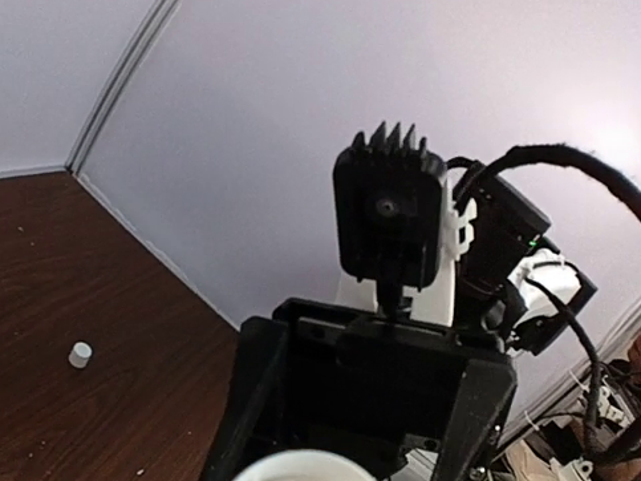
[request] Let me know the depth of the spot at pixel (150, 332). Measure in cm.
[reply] 61.5
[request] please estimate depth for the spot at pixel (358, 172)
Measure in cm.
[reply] 14.4
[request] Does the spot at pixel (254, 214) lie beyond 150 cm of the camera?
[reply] no
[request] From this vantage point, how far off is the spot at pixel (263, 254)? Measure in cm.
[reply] 79.8
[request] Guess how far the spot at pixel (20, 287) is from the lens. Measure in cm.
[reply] 49.9
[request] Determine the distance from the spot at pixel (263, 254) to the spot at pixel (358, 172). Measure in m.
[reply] 0.665
